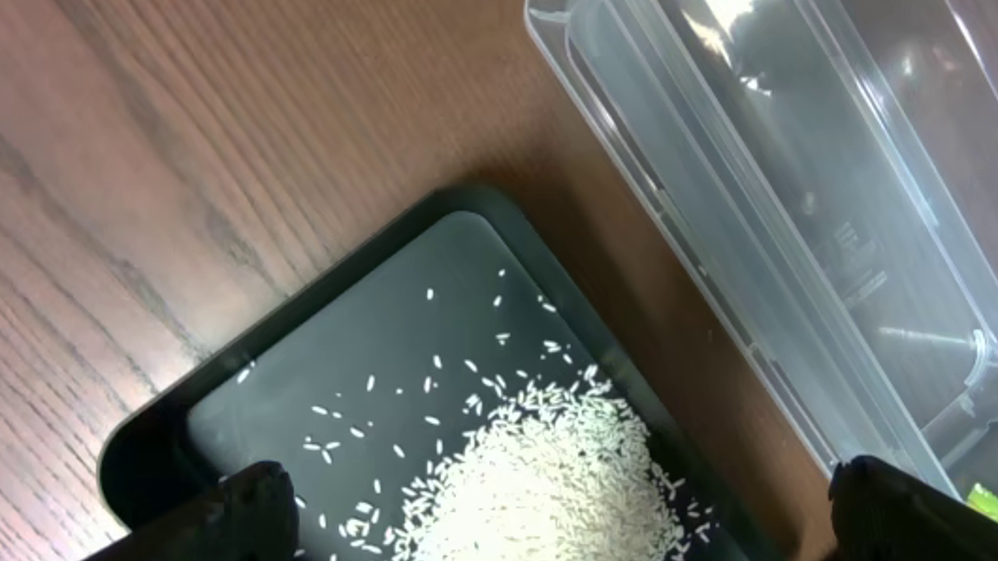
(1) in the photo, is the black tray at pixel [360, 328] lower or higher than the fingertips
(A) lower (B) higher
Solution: B
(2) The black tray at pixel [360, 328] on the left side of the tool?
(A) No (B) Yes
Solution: B
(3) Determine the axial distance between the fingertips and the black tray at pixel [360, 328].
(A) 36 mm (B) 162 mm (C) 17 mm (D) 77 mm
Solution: B
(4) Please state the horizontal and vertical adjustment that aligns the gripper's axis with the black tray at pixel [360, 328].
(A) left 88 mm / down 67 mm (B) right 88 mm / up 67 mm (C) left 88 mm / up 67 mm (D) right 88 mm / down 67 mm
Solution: A
